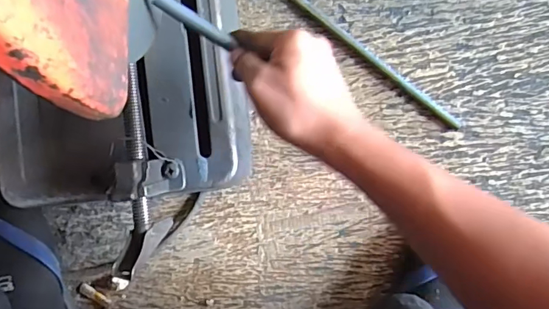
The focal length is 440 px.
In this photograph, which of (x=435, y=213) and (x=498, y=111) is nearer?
(x=435, y=213)

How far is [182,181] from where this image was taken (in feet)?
1.512

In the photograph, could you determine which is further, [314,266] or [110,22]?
[314,266]

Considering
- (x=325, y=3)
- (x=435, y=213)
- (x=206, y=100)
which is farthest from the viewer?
(x=325, y=3)

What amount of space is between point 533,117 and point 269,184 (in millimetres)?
321

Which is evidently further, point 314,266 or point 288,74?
point 314,266

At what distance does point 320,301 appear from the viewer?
0.530 metres

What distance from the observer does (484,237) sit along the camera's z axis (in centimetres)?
23.8

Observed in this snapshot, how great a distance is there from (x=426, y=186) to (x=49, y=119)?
39.8 centimetres

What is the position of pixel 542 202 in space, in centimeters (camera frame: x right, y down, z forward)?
(31.4, 5.6, 50.4)

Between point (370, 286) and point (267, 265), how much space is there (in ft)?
0.408

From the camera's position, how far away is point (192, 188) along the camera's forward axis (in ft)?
1.530

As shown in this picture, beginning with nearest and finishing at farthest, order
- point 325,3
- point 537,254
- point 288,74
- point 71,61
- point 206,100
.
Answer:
point 71,61 < point 537,254 < point 288,74 < point 206,100 < point 325,3

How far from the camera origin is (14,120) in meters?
0.482

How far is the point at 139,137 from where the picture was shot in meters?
0.441

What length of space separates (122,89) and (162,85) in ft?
0.754

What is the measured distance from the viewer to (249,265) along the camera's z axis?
0.535 metres

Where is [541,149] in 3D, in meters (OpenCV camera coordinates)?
(0.313, -0.006, 0.503)

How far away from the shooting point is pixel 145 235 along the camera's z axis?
16.72 inches

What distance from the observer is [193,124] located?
465 millimetres

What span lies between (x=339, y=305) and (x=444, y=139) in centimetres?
23.2

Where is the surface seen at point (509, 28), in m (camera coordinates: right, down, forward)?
(0.278, -0.148, 0.504)

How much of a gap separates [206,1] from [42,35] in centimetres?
30.5
